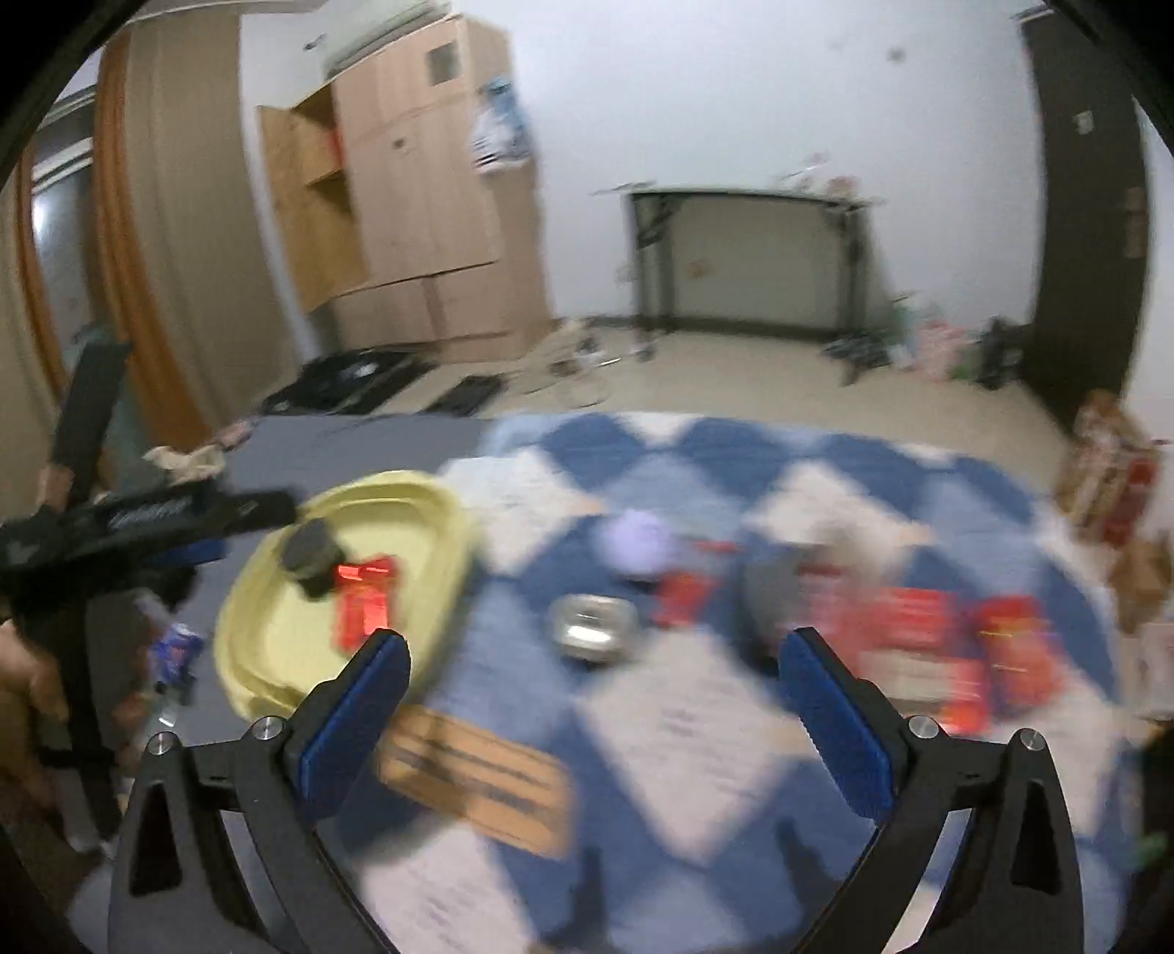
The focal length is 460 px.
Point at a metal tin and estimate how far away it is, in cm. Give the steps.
Location: (593, 624)
Endpoints: (590, 664), (597, 595)
Apparent size = sqrt((597 - 590)^2 + (664 - 595)^2) = 69 px
Actual size: about 4.9 cm
Distance = focal length * actual size / apparent size = 460 * 4.9 / 69 = 32.7 cm
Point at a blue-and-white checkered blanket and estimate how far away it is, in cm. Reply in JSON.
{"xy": [734, 704], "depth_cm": 26.7}
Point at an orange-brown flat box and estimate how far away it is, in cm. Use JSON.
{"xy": [477, 771], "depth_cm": 25.9}
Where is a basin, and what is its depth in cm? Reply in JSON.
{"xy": [433, 514], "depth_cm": 42.2}
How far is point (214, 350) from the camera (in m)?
1.51
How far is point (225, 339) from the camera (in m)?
1.56
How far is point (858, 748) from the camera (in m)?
0.07
